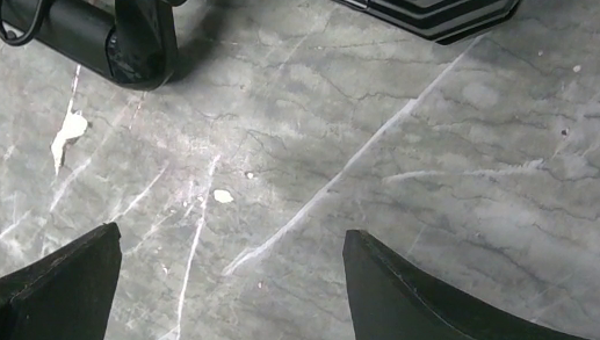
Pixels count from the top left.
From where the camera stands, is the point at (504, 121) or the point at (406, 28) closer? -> The point at (406, 28).
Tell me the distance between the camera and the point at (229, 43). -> About 0.184 meters.
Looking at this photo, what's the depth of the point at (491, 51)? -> About 0.155 meters.
